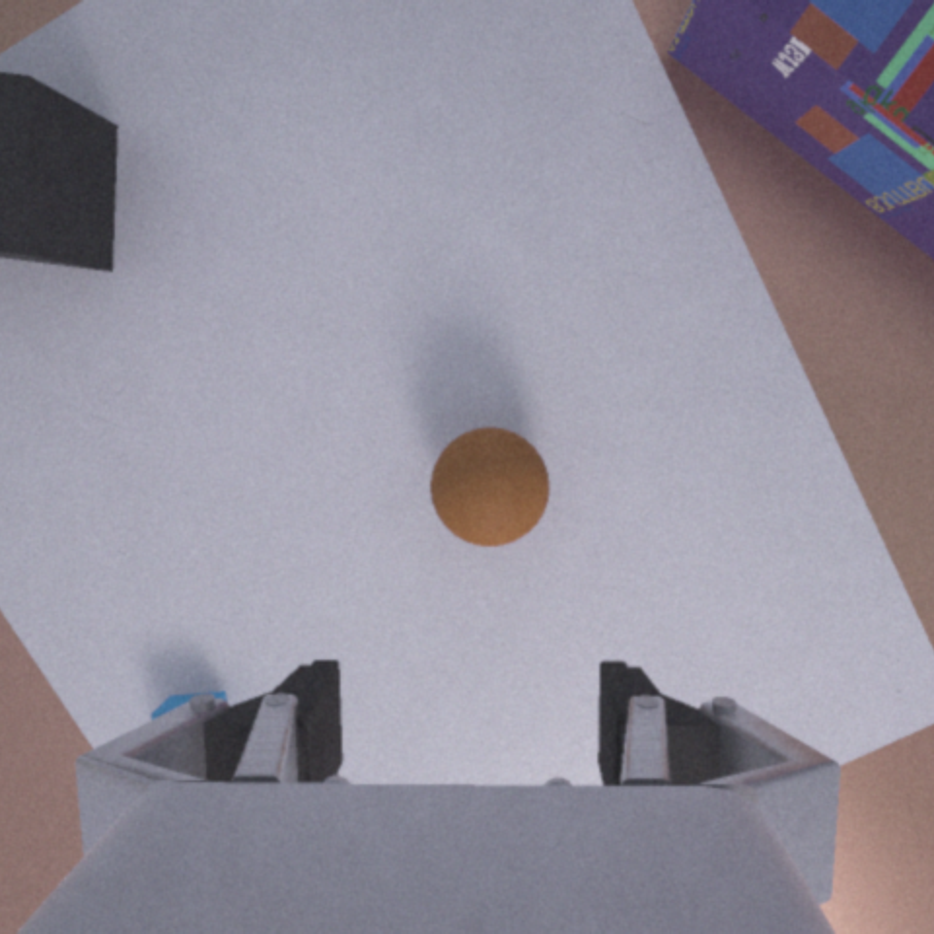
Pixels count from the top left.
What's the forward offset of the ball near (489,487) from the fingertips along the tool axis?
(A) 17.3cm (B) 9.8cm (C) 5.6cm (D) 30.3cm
(C)
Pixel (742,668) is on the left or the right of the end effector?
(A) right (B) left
(A)
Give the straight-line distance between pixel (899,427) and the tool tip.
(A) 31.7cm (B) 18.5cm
(B)
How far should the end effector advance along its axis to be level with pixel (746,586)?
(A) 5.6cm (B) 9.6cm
(B)
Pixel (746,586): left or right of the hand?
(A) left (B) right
(B)
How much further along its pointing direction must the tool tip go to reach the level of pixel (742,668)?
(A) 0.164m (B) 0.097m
(B)
